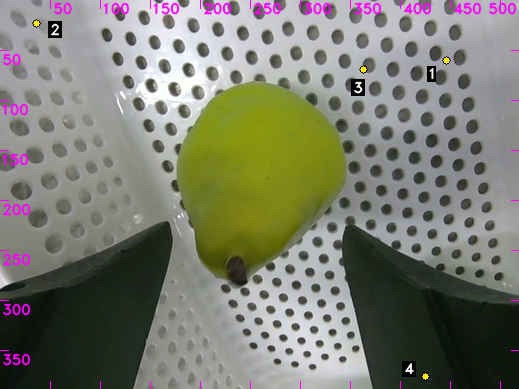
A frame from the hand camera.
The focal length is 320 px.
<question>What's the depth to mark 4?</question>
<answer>Roughly 2.9 inches</answer>
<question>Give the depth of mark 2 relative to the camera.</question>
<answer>Roughly 5.8 inches</answer>
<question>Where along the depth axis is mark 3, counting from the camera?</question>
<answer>Roughly 6.3 inches</answer>
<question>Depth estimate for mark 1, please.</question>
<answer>Roughly 6.1 inches</answer>
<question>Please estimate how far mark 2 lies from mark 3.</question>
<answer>Roughly 6.2 inches</answer>
